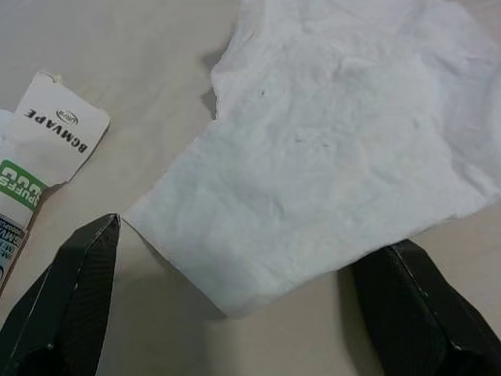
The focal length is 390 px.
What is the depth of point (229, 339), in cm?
10.0
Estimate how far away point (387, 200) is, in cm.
9.4
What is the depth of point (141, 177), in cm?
13.1
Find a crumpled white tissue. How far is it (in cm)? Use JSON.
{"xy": [345, 133], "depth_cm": 10.7}
